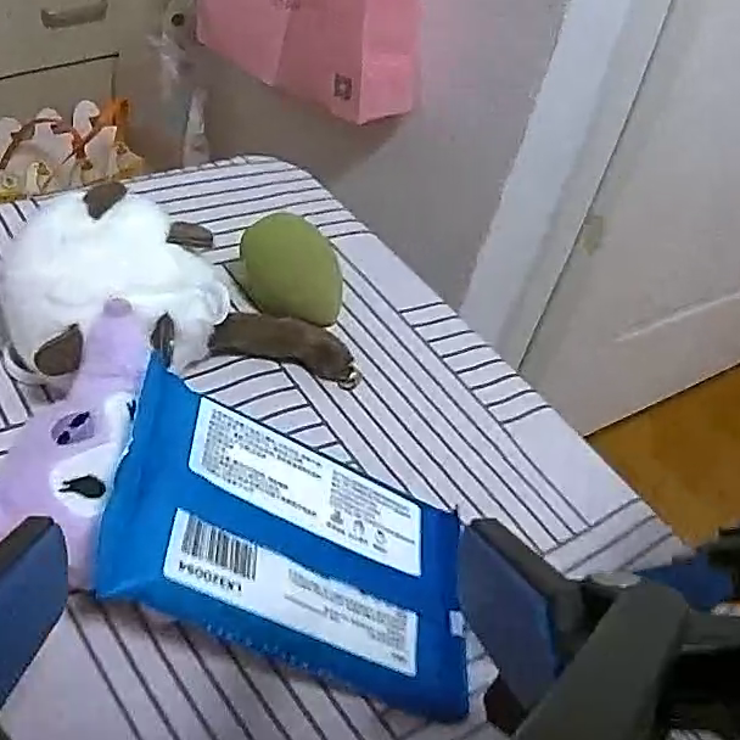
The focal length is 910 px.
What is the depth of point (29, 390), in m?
0.351
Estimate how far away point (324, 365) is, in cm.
37.9
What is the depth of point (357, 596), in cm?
27.5
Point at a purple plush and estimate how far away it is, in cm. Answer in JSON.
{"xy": [57, 470], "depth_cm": 27.9}
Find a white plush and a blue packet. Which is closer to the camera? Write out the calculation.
White plush: pixel (63, 267), depth ≈ 32.0 cm
Blue packet: pixel (233, 530), depth ≈ 26.4 cm
Depths: 26.4 < 32.0
Closer: blue packet
